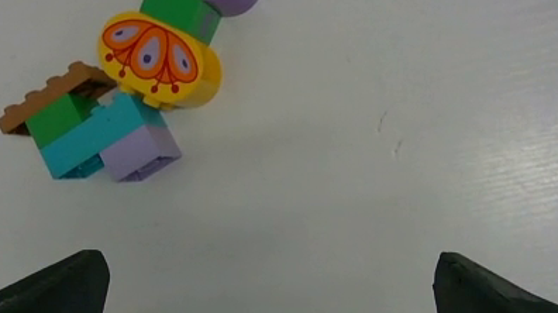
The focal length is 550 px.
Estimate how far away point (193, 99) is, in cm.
30.2
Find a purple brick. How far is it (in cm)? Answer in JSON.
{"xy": [148, 148], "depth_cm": 29.6}
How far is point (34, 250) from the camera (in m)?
0.35
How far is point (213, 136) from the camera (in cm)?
32.1
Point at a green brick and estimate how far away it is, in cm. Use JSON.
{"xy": [166, 3], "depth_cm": 29.0}
